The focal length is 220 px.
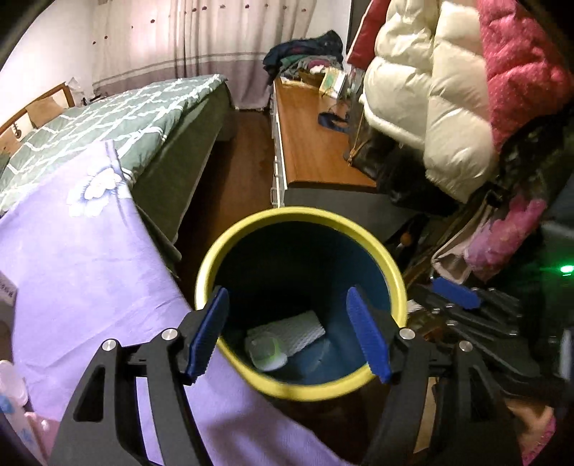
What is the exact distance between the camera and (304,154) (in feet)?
2.12

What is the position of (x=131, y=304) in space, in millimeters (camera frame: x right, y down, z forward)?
(-126, 56, 143)

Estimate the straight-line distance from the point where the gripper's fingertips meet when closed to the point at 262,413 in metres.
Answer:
0.09

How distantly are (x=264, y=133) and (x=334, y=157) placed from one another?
64.49 inches

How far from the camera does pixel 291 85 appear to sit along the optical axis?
1.37 meters

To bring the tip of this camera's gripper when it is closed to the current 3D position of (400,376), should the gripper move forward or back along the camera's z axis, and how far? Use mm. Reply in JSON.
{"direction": "back", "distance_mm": 78}

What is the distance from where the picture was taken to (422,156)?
0.32 meters

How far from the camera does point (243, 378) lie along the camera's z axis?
0.429ft

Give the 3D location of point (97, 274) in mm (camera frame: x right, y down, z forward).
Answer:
(-179, 37, 152)

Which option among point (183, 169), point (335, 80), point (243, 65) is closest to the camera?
point (183, 169)

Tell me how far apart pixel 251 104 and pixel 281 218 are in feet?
8.67

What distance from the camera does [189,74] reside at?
1958mm

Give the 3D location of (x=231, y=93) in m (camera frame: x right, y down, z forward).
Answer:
(-0.645, -1.732, 2.210)

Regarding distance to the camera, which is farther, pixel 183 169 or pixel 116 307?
pixel 183 169

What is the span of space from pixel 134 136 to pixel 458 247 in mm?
1035

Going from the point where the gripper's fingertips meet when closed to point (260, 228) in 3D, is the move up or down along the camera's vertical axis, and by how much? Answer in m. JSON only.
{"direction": "up", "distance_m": 0.044}

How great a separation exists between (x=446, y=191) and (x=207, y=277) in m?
0.35

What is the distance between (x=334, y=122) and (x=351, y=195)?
442mm

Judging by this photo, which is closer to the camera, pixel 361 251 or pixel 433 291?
pixel 433 291

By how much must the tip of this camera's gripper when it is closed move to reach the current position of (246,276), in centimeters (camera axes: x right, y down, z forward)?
(-5.3, 2.2, 17.3)

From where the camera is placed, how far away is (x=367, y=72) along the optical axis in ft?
1.05

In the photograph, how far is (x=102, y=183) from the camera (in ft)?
0.75

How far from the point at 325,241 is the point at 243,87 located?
264.6 cm

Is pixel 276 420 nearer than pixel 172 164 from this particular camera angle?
Yes

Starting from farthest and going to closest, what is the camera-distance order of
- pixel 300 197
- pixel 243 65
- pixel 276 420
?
1. pixel 243 65
2. pixel 300 197
3. pixel 276 420

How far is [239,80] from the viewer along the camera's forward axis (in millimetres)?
2112

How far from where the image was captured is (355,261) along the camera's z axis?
30.1 cm
